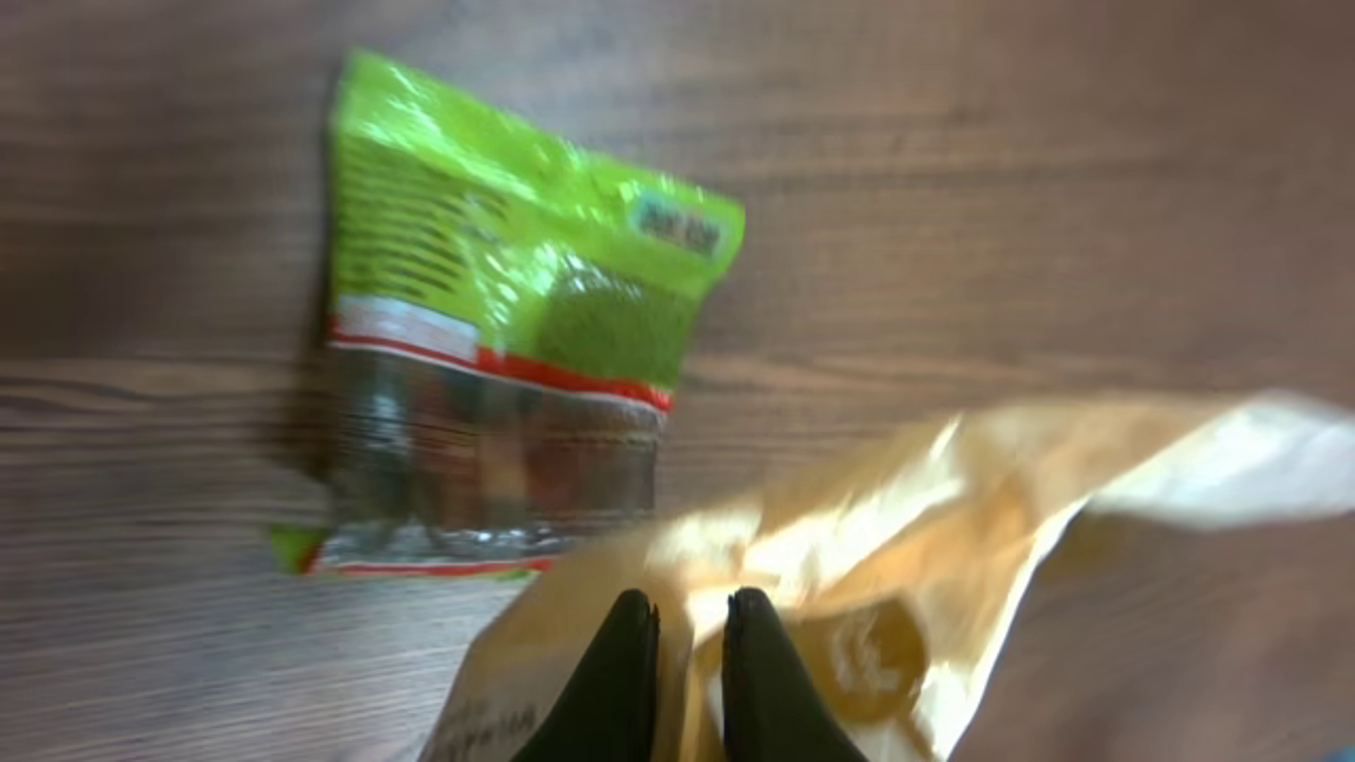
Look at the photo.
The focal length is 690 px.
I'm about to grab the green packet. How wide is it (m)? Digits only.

0.126

